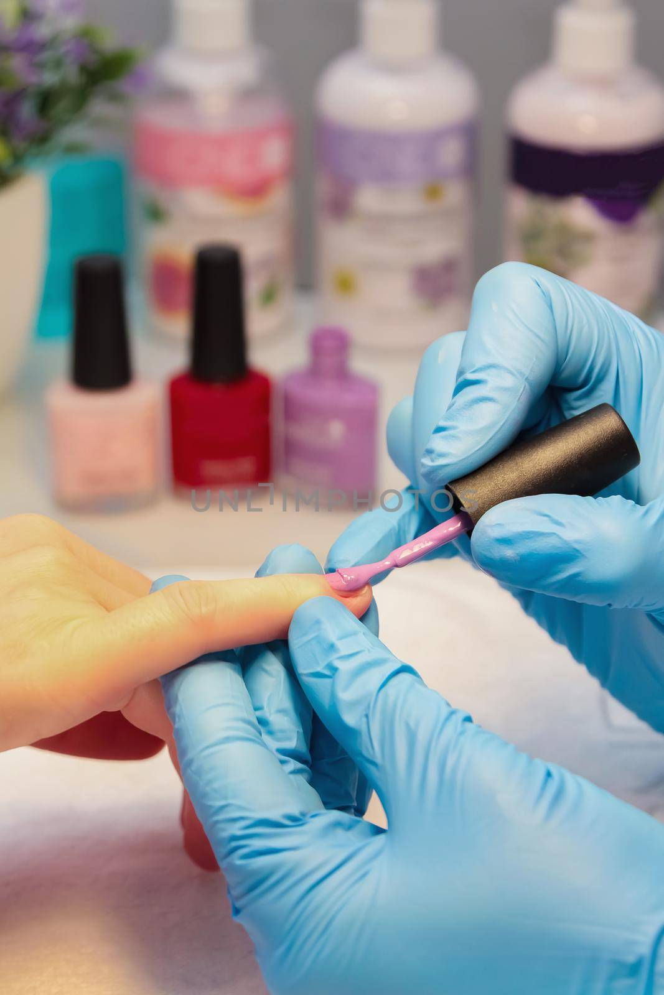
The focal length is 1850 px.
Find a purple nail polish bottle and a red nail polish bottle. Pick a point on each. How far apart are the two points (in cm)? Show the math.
Purple nail polish bottle: at (330, 420), depth ~ 54.9 cm
Red nail polish bottle: at (220, 389), depth ~ 54.2 cm
Difference across the image ~ 3.4 cm
Depth difference = 54.9 - 54.2 = 0.7 cm
Straight-line distance = sqrt(difference across the image**2 + depth difference**2) = sqrt(3.4**2 + 0.7**2) = 3.5 cm
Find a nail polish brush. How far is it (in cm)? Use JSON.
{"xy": [521, 476], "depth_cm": 38.2}
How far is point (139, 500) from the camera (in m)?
0.562
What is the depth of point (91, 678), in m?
0.366
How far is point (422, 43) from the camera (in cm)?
58.5
